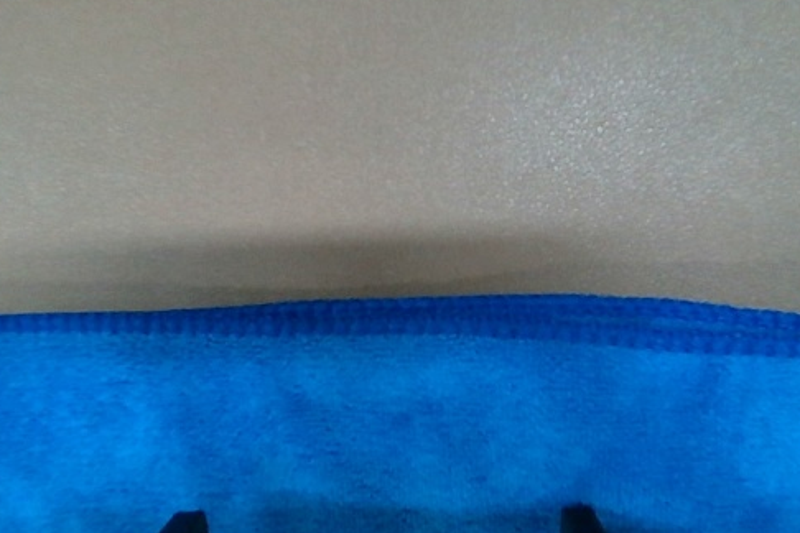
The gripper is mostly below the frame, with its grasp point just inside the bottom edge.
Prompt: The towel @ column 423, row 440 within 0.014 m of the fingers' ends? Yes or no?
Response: No

